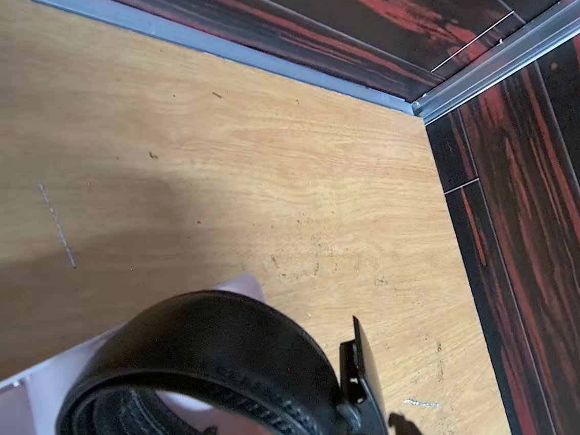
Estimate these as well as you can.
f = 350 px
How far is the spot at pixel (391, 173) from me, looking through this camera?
It's roughly 0.459 m from the lens.
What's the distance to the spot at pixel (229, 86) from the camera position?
I'd estimate 0.332 m.
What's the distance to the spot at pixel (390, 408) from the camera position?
I'd say 0.325 m.
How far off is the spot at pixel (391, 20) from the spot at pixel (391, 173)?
Around 0.163 m.
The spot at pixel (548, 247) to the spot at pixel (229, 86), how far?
Close to 0.445 m.
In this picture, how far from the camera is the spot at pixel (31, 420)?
The spot at pixel (31, 420) sits about 0.168 m away.
